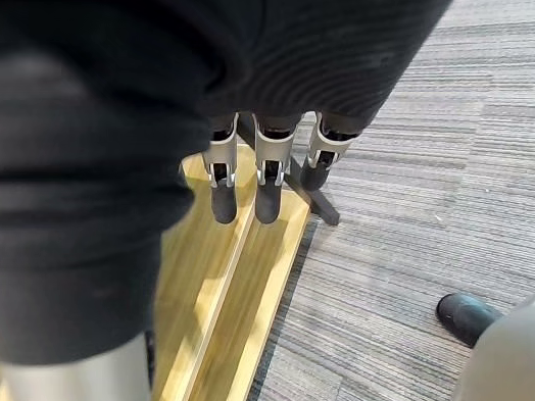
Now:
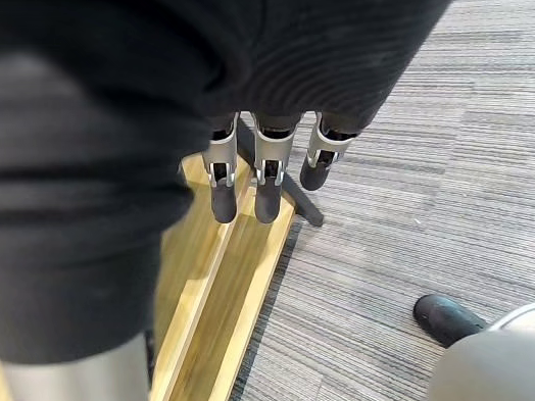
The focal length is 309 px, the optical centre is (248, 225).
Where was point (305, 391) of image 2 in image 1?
[324, 393]
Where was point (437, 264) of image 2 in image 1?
[460, 262]
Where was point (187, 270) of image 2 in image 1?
[203, 271]
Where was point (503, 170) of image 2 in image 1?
[527, 164]
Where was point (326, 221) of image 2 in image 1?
[342, 220]
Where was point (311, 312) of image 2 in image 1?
[329, 313]
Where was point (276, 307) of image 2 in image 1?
[292, 308]
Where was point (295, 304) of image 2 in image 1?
[311, 304]
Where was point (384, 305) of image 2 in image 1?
[405, 305]
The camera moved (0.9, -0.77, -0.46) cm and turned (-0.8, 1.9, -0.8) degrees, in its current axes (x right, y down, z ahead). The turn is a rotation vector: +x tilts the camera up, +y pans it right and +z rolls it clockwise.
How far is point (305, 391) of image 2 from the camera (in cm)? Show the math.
Match in image 1: (324, 393)
Lens distortion: small
With the camera's turn undone = (324, 393) rotated by (0.8, -1.9, 0.8) degrees = (310, 387)
Disparity in x = 310 - 305 = 5 px, too small to triangulate
Depth ~ 55.3 cm
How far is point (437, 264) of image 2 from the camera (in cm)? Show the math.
Match in image 1: (460, 262)
Lens distortion: small
With the camera's turn undone = (460, 262) rotated by (0.8, -1.9, 0.8) degrees = (444, 260)
Disparity in x = 444 - 437 = 7 px, too small to triangulate
Depth ~ 49.9 cm
